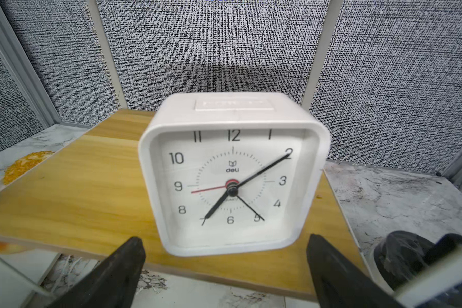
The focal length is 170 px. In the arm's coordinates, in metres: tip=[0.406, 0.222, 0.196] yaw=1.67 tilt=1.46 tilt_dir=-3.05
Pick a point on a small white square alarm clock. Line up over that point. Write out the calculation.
Small white square alarm clock: pixel (233, 173)
Going straight down, the gripper lands at: (226, 270)
Gap right in the picture ≈ 0.004 m
Gap up in the picture ≈ 0.023 m
Picture right, in the arm's axes = (cos(yaw), sin(yaw)) = (cos(1.67), sin(1.67)) = (-0.099, 0.995)
Picture up, in the arm's axes = (-sin(yaw), cos(yaw)) = (-0.995, -0.099)
Move = gap right × picture right + gap up × picture up = 0.004 × (-0.099, 0.995) + 0.023 × (-0.995, -0.099) = (-0.023, 0.002) m
Goal = tip + move = (0.406, 0.222) + (-0.023, 0.002) = (0.383, 0.224) m
Length of the move = √((-0.023)² + 0.002²) = 0.023 m
Lined up to begin with (within 0.02 m)? 0.023 ≥ 0.02, so no
